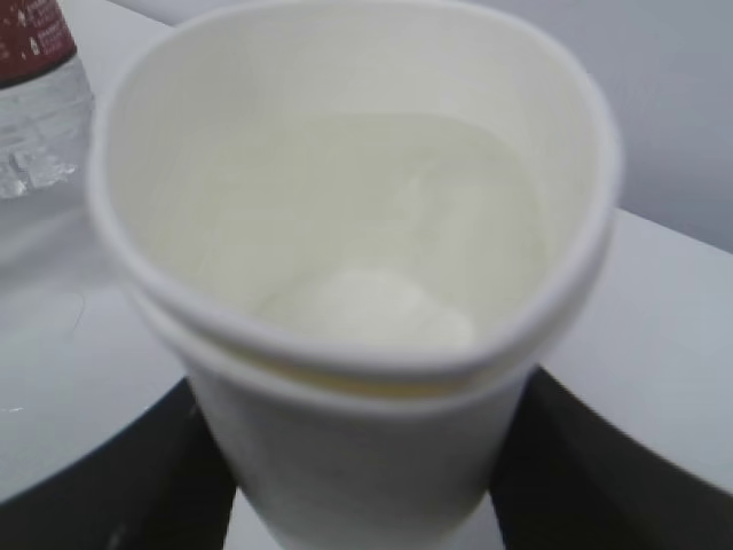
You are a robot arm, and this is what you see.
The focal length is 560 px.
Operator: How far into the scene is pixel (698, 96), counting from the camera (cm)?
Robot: 27.1 cm.
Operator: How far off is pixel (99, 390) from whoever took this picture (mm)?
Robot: 200 mm.
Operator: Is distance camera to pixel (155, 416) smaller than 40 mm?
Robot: No.
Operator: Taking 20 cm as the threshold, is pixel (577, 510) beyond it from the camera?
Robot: No.
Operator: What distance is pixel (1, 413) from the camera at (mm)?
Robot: 192 mm.
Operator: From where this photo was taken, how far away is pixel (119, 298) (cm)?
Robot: 23.7 cm.
